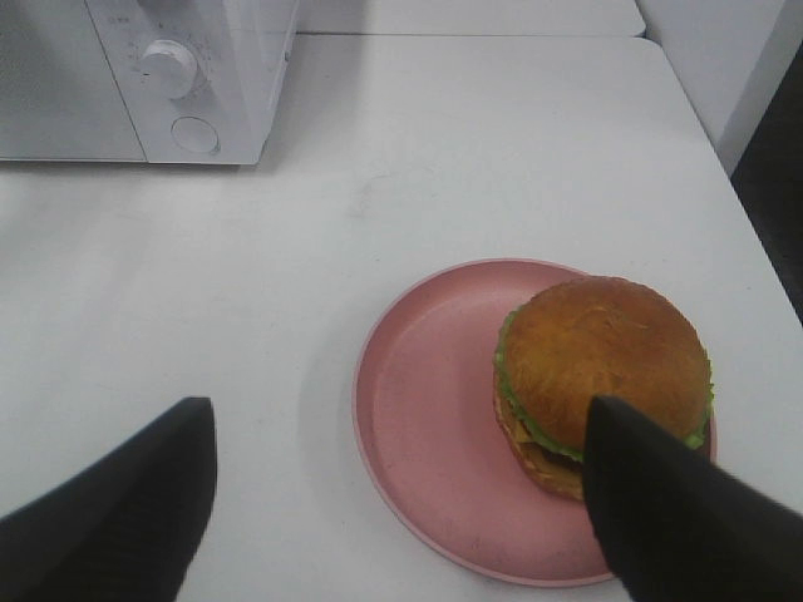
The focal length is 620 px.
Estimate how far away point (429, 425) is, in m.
0.378
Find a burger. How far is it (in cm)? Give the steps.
Position in the image: (602, 358)
Edges: (500, 422), (696, 337)
Span in the image = √((696 − 500)² + (422 − 337)²) = 214 px
Actual span ≈ 11.2 cm
Distance from the camera = focal length × actual span / span in the image = 620 × 11.2 / 214 = 32.4 cm
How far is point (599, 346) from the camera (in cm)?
30.7
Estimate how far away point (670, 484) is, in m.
0.090
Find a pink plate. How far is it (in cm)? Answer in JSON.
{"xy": [427, 428], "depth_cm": 37.7}
